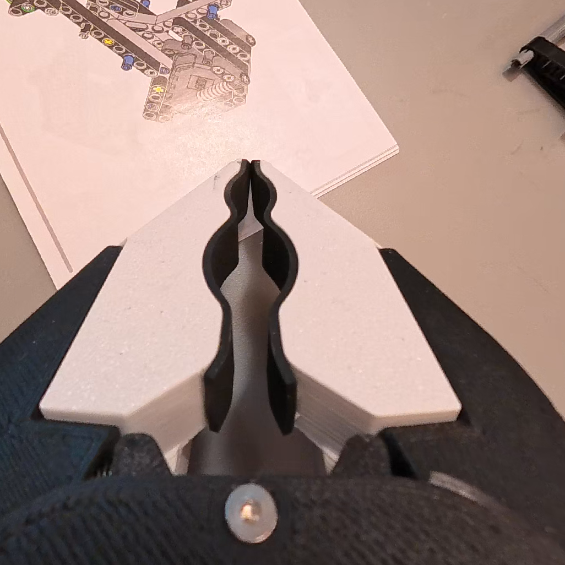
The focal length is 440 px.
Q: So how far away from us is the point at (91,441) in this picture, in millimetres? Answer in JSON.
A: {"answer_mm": 63}
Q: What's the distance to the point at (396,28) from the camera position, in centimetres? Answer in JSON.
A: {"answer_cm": 16.9}
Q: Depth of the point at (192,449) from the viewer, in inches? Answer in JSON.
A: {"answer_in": 5.5}
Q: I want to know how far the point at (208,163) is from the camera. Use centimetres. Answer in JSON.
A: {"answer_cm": 14.9}
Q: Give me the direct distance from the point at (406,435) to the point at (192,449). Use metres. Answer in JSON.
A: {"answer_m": 0.089}
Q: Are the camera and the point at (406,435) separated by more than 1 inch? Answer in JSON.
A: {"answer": true}
